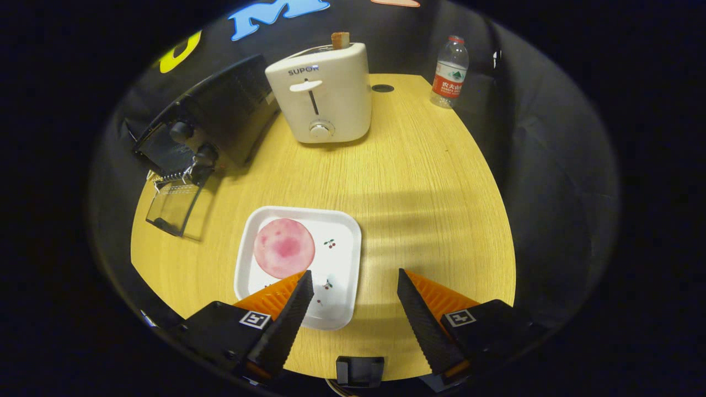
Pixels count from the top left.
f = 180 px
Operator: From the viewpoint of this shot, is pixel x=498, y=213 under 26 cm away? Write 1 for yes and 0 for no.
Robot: 1
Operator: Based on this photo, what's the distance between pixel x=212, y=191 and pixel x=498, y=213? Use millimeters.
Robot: 494
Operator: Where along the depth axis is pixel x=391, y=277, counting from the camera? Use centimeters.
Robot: 16.2
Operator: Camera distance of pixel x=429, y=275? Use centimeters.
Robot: 15.8
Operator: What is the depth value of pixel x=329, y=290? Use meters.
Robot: 0.161
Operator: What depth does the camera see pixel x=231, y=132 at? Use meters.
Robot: 0.211
